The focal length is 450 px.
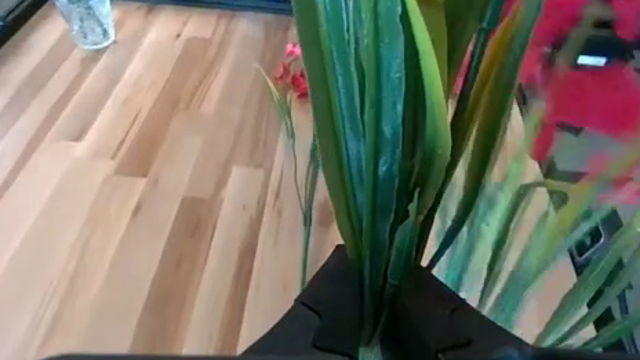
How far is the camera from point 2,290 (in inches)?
15.37

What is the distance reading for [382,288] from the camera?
0.282 ft

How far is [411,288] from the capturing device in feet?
0.261

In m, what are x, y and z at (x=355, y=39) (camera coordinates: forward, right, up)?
(0.084, 0.007, 0.026)

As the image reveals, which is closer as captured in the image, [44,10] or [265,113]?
[265,113]

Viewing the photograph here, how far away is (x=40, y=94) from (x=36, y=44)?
123 mm

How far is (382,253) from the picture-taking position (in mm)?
95

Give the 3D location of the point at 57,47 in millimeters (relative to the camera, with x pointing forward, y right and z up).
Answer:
(641, -373, 188)

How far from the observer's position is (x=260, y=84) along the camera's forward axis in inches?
24.08

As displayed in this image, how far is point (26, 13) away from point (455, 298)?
81.5 centimetres

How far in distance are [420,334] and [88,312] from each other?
1.288ft

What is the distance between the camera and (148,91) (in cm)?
58.8

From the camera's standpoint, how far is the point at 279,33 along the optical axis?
27.56 inches

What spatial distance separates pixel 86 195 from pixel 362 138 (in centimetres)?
45.5

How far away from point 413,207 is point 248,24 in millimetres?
682

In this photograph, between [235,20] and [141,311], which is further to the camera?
[235,20]

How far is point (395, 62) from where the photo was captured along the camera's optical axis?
8.5 centimetres

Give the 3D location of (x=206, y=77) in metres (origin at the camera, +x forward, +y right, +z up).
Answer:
(0.614, -0.154, 0.139)

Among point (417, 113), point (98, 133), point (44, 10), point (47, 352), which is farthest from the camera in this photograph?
point (44, 10)

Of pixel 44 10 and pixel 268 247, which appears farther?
pixel 44 10

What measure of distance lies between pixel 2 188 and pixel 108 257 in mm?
154

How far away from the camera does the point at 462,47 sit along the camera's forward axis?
94mm

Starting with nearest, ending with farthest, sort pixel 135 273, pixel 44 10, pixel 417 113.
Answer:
pixel 417 113, pixel 135 273, pixel 44 10
